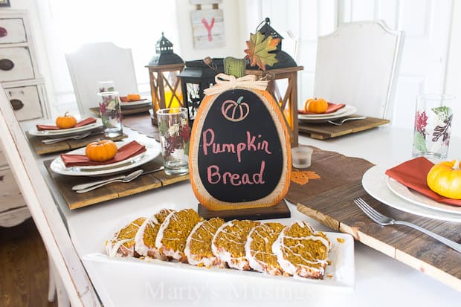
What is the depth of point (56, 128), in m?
1.56
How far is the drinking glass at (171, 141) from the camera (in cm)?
97.8
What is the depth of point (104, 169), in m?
1.04
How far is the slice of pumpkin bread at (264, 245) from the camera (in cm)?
57.2
